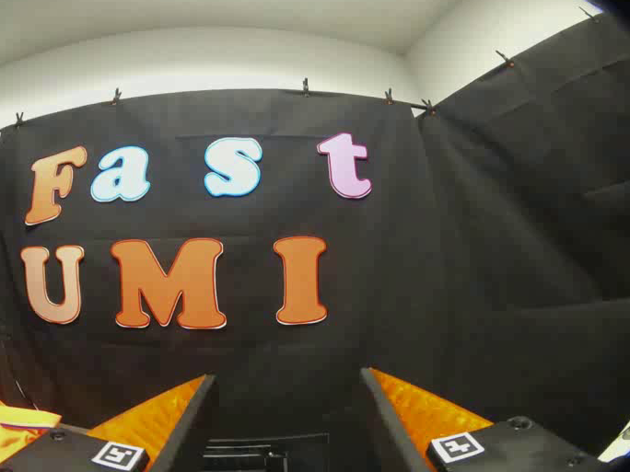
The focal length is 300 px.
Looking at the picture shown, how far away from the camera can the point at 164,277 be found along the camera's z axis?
2.664 feet

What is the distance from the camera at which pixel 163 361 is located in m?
0.768

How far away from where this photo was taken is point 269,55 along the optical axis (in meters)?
1.304

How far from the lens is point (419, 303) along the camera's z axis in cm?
97.8

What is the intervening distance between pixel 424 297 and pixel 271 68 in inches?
55.38

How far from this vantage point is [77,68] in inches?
38.27

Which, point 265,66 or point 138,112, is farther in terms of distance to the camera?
point 265,66

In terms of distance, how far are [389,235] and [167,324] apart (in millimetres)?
800

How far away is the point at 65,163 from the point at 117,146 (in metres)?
0.235

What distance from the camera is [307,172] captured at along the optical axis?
3.234ft

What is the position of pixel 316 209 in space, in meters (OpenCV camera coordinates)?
(0.005, -0.100, 0.965)

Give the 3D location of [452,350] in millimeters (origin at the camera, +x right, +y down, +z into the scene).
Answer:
(525, 474, 942)

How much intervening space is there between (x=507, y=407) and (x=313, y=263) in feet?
3.093

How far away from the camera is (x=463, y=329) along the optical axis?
0.933 meters

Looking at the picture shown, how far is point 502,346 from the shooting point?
0.803 meters

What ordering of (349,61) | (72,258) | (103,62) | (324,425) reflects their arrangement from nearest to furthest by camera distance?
(72,258)
(324,425)
(103,62)
(349,61)

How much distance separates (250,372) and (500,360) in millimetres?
856

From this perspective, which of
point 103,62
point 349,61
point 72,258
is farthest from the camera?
point 349,61

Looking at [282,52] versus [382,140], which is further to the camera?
[282,52]

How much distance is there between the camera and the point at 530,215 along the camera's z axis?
80.8 centimetres

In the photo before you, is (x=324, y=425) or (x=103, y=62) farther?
(x=103, y=62)

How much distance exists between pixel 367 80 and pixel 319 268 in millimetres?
1272

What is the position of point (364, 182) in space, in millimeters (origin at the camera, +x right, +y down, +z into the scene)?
(175, -215, 1021)
